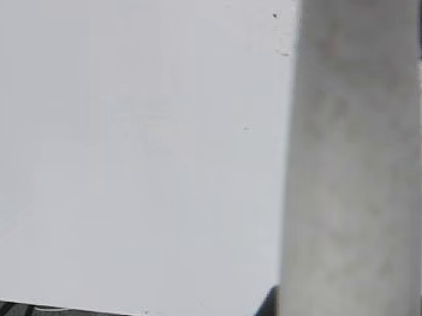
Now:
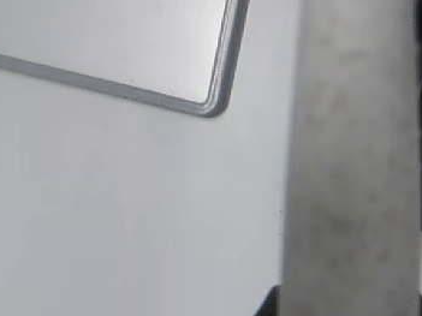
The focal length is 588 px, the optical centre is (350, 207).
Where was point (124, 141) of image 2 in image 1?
out of view
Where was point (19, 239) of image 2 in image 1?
out of view
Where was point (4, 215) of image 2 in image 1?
out of view
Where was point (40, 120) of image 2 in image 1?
out of view
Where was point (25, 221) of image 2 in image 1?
out of view
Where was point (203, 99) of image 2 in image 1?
out of view
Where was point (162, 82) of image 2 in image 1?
out of view
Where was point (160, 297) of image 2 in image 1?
[146, 184]
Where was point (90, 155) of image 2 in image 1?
out of view
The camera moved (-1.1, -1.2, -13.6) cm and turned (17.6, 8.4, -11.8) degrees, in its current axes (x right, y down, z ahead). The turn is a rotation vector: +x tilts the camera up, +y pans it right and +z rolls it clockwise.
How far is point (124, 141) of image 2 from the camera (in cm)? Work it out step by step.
In image 1: out of view, so can't triangulate
Estimated depth: about 36.3 cm
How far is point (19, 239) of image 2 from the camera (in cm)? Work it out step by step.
In image 1: out of view, so can't triangulate
Estimated depth: about 37.6 cm
